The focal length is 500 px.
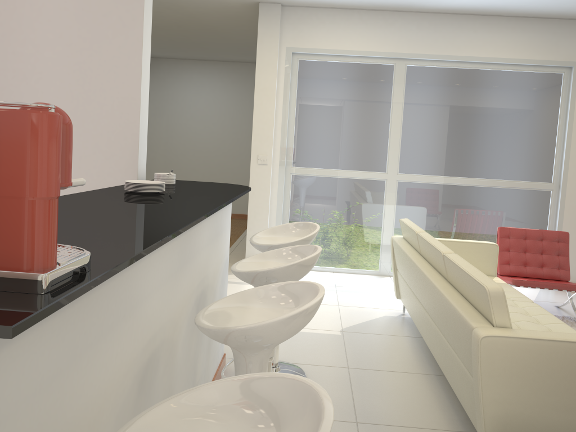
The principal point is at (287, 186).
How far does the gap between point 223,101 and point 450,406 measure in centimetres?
811

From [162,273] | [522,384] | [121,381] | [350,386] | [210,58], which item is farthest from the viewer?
[210,58]

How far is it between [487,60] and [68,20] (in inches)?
182

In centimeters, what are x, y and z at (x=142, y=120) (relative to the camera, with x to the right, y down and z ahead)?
(-96, -43, 328)

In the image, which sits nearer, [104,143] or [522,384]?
[522,384]

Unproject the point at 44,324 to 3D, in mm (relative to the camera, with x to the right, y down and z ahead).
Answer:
(-489, 277, 998)

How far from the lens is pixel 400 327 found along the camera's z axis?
435 centimetres

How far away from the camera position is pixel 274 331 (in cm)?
152

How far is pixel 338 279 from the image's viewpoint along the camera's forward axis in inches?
231

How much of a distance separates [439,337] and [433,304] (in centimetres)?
20

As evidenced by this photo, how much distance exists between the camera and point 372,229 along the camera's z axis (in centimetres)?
614

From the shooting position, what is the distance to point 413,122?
602 centimetres

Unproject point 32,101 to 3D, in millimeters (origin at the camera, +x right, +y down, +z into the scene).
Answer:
(-1678, -558, 3269)

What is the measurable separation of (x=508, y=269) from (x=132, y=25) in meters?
4.23

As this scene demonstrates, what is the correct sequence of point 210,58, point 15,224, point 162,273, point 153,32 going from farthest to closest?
point 210,58
point 153,32
point 162,273
point 15,224

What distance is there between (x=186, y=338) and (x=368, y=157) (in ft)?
13.9

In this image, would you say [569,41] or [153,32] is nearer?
[569,41]

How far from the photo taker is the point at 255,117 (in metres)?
5.96

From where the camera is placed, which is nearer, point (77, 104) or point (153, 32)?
point (77, 104)

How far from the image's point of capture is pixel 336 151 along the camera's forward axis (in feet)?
20.0

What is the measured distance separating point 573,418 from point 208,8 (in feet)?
18.7

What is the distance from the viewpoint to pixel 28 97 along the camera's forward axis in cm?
327

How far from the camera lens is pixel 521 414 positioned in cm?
217
